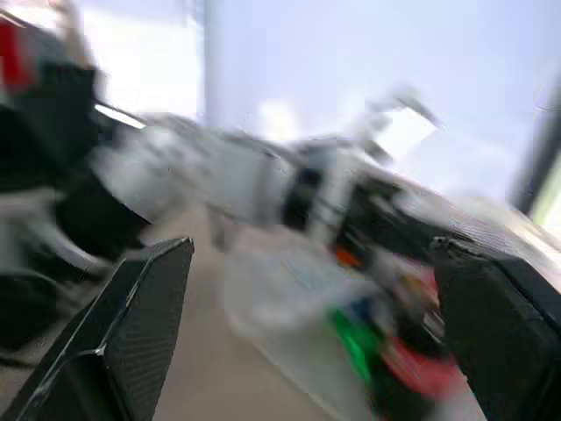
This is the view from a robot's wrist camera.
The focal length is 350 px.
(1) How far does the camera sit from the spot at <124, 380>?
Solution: 6.2 centimeters.
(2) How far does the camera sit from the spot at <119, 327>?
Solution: 6.1 centimeters.
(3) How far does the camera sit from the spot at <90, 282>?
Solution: 25.7 centimeters.
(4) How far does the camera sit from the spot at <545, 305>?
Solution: 6.3 centimeters.
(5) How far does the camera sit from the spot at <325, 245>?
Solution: 23.1 centimeters.
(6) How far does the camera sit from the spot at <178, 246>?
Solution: 9.3 centimeters.
